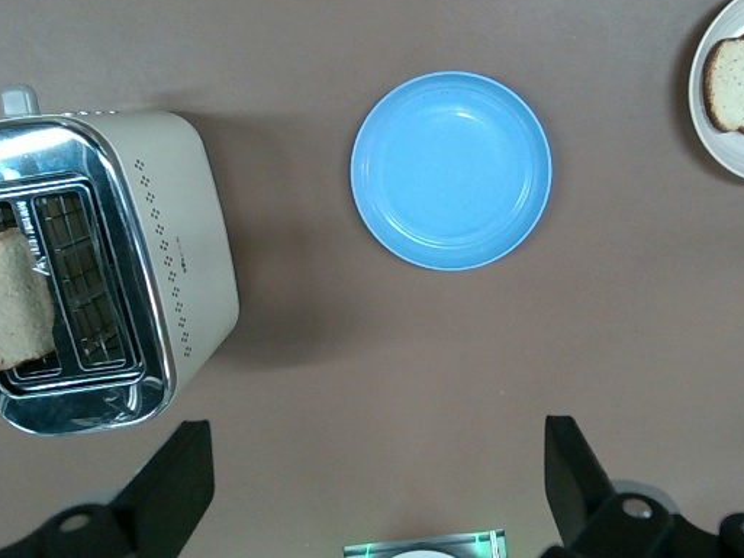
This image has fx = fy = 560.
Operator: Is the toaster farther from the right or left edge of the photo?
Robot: Right
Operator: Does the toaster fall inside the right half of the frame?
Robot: No
